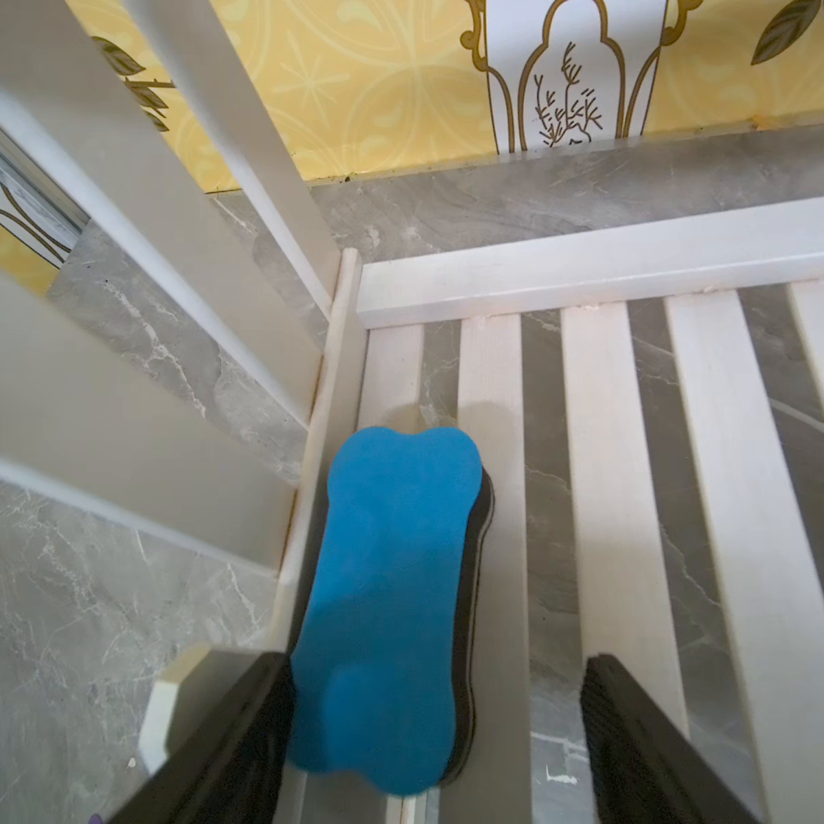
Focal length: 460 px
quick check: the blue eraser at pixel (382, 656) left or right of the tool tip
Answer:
Left
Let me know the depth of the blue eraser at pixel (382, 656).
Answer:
92 mm
